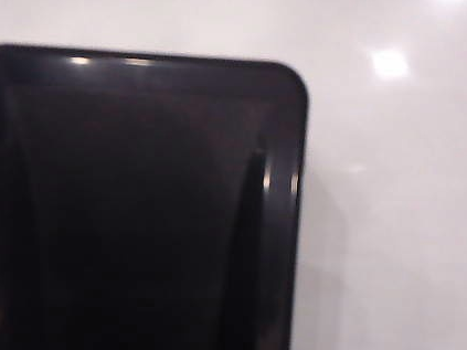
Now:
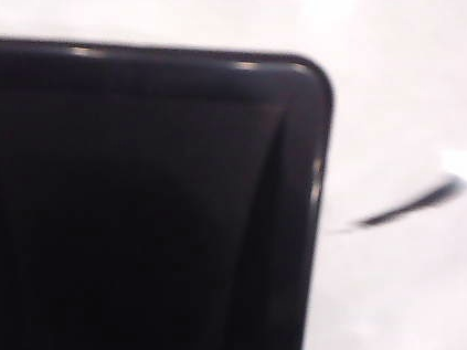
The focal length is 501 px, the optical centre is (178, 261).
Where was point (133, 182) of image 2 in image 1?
moved
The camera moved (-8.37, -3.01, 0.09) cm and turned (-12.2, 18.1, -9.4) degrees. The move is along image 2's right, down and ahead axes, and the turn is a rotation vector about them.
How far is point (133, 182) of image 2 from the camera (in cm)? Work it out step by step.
In image 1: it moved, so can't triangulate
Depth: about 6.4 cm
